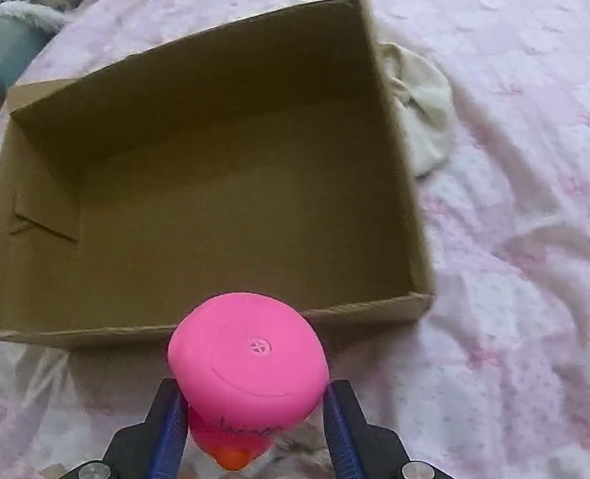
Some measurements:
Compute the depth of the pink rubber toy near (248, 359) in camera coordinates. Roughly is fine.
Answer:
11 cm
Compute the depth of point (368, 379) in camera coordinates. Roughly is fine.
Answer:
24 cm
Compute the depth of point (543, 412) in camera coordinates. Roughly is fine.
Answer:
20 cm
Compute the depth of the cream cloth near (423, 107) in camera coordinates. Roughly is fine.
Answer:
34 cm
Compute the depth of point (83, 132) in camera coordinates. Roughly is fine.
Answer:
32 cm
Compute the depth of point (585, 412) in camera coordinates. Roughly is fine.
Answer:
19 cm
